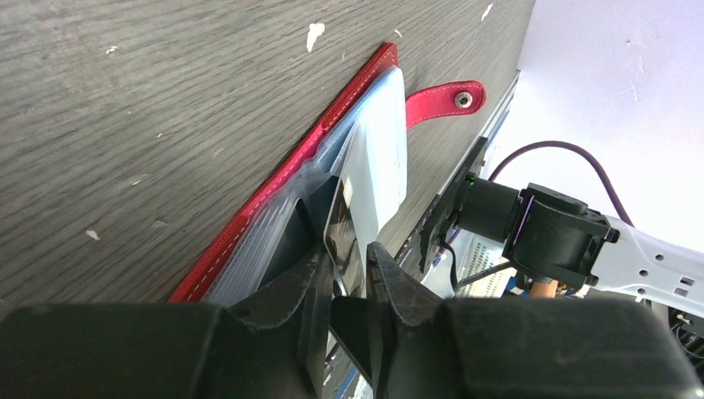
- if the hand moves 20 centimetres straight ahead, does it still fall short of the red card holder located at 436,101
- No
- Which way should I jog the tool to line it up with the red card holder located at 436,101, left or right?
- Right.
